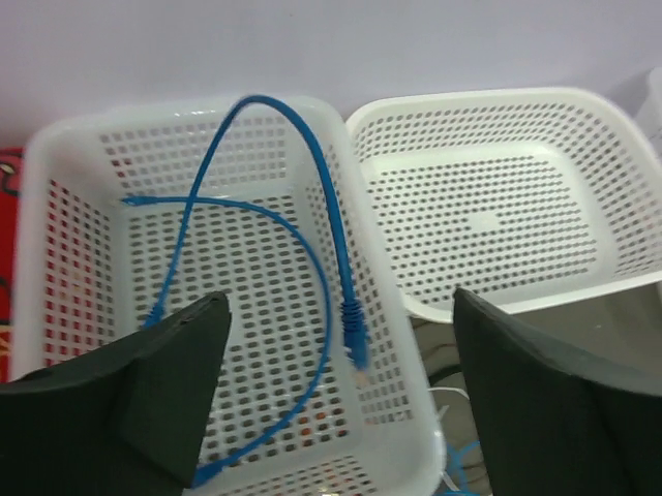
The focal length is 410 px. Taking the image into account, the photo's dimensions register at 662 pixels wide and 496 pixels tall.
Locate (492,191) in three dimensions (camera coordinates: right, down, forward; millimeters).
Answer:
(194, -71, 498)

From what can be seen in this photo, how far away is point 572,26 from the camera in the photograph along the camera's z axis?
0.393 m

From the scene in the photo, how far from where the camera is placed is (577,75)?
0.467 meters

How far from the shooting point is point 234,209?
1.422 ft

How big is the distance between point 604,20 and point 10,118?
1.807 ft

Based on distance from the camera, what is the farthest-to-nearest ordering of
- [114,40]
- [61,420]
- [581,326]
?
[581,326] > [114,40] > [61,420]

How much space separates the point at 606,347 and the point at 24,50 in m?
0.592

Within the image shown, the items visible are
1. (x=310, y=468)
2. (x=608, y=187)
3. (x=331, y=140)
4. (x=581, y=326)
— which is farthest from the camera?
(x=608, y=187)

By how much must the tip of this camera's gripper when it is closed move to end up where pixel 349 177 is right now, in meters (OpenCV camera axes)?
(0.010, -0.082, 0.207)

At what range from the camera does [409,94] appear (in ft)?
1.406

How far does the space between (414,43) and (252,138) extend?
0.175m

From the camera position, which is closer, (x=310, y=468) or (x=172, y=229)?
(x=310, y=468)

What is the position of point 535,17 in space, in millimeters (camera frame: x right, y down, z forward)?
(185, -215, 371)

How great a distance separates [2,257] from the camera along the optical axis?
0.901ft

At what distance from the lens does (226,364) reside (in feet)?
1.216

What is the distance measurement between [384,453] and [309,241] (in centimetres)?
21.2

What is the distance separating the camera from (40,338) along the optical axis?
27.0 cm

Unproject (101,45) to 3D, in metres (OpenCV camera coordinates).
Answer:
(-0.172, -0.149, 0.293)

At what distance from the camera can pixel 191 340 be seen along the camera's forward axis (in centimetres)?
11.2

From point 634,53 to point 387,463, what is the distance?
1.675ft

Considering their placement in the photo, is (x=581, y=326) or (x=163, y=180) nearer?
(x=163, y=180)

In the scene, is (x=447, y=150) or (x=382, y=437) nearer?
(x=382, y=437)

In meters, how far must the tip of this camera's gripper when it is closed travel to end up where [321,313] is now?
0.254

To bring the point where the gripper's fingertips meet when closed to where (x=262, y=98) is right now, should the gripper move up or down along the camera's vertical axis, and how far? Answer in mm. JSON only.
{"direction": "up", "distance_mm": 156}

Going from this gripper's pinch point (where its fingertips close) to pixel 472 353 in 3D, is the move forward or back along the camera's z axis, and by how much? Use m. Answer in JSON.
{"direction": "back", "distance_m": 0.024}

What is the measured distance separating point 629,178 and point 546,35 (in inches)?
7.73

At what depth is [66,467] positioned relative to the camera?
0.065 meters
